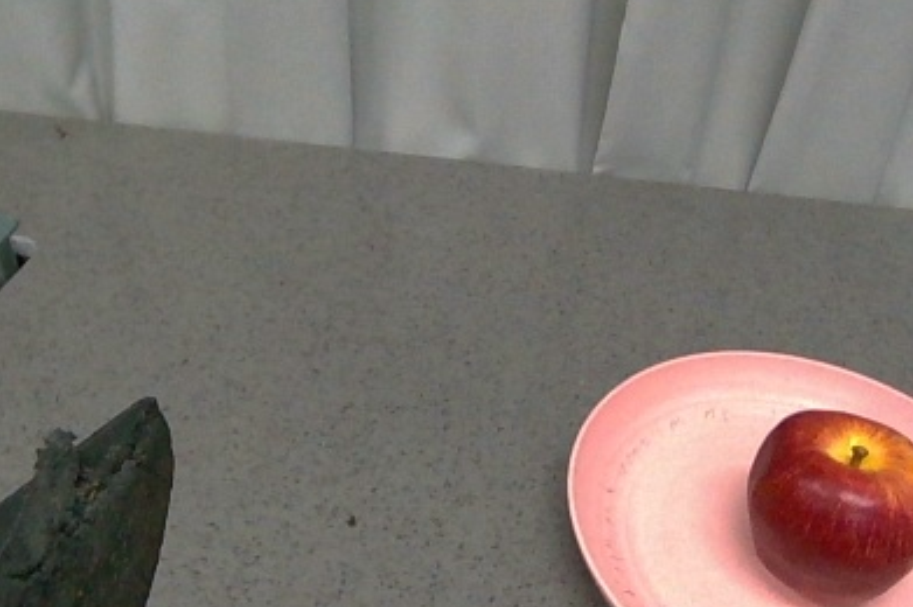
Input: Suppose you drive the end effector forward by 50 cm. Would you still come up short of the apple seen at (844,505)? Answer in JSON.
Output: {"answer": false}
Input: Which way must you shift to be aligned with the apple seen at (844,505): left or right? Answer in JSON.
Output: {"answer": "right"}
